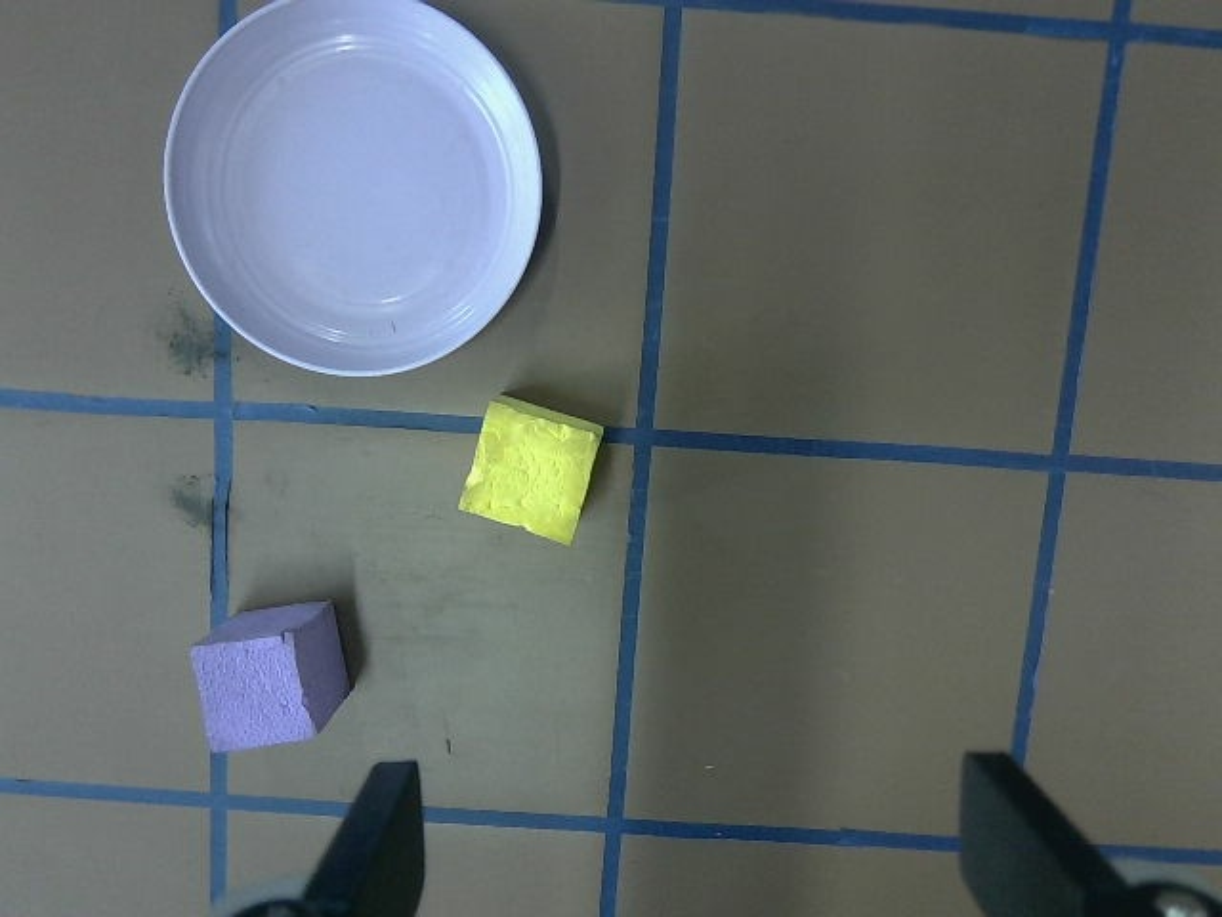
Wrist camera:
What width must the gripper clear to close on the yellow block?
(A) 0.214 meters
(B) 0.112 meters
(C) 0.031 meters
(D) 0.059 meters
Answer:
(D)
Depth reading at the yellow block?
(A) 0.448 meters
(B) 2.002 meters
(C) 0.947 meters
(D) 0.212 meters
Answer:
(A)
